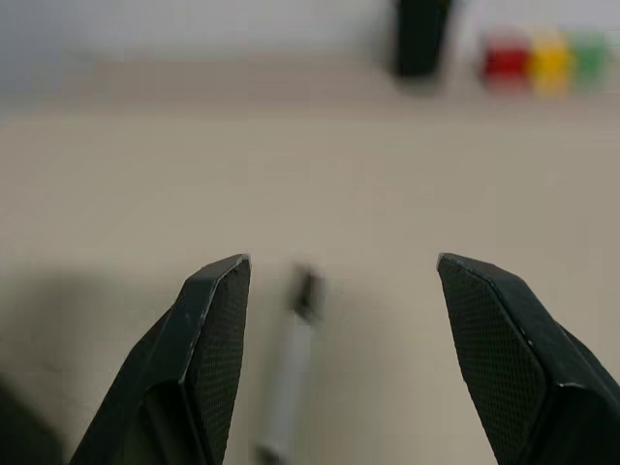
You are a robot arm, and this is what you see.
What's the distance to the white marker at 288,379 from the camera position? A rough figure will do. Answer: Estimated at 0.18 m.
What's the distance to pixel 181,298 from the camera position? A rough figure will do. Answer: Estimated at 0.07 m.
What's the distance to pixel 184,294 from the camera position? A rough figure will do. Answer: Estimated at 0.07 m.
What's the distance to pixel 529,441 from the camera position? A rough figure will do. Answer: Estimated at 0.06 m.
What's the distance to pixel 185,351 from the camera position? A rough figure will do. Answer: Estimated at 0.06 m.
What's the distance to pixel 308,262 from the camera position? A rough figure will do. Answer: Estimated at 0.24 m.
